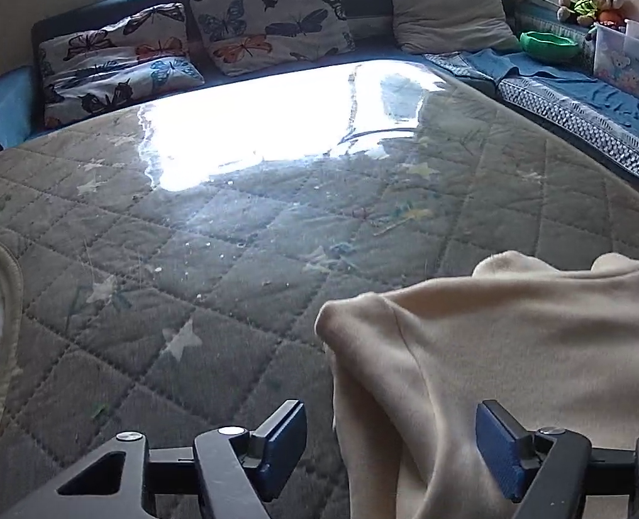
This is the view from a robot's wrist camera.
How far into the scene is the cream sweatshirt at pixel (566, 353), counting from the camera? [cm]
approx. 17.2 centimetres
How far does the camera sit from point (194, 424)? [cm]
approx. 18.4 centimetres
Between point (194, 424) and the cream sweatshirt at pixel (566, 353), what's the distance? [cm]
approx. 16.0 centimetres
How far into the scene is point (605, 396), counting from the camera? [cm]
approx. 15.3 centimetres
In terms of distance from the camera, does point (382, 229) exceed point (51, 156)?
no
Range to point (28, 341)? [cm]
approx. 22.6 centimetres
